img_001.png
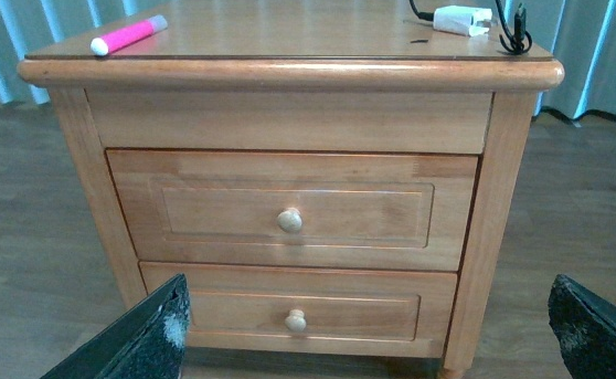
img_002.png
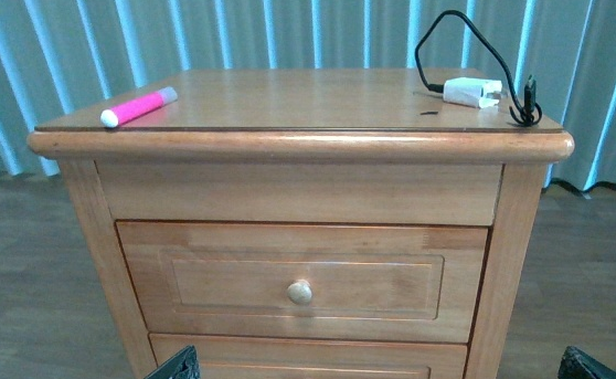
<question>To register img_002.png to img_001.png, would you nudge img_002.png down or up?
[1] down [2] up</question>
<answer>[2] up</answer>
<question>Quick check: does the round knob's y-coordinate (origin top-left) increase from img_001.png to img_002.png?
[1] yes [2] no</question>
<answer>[1] yes</answer>
